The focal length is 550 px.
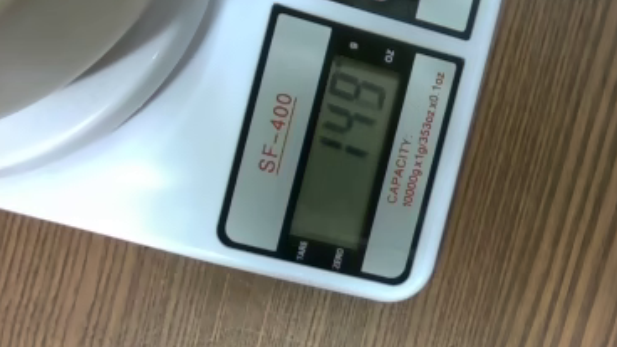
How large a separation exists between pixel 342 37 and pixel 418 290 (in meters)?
0.080

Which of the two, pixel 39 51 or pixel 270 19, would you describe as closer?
pixel 39 51

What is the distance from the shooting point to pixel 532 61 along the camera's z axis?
165 millimetres

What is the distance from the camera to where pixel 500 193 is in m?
0.165

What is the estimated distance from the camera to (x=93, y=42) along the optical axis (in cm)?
10.5

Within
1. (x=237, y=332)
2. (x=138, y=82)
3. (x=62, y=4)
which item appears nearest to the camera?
(x=62, y=4)

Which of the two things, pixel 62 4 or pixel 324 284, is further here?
pixel 324 284

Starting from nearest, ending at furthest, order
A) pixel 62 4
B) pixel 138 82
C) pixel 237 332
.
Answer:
pixel 62 4
pixel 138 82
pixel 237 332

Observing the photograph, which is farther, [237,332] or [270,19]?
[237,332]

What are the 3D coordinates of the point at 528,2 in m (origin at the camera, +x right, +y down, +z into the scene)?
(0.069, -0.054, 0.165)

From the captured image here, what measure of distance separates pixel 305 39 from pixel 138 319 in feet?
0.338

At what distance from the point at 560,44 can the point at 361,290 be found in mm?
98

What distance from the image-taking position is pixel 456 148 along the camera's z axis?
0.153 m

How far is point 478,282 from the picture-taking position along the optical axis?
0.545 ft

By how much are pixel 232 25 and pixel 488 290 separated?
0.110m

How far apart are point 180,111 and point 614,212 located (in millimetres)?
134

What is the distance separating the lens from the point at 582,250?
162 mm

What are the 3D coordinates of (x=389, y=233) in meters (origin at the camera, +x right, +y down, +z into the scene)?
(0.023, 0.017, 0.153)

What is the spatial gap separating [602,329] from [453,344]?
4.8 centimetres

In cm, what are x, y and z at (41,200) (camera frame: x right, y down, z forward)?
(-7.2, 0.8, 16.0)

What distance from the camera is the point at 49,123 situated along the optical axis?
5.91 inches

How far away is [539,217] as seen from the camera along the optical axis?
0.164 metres

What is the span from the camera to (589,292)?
0.161 meters
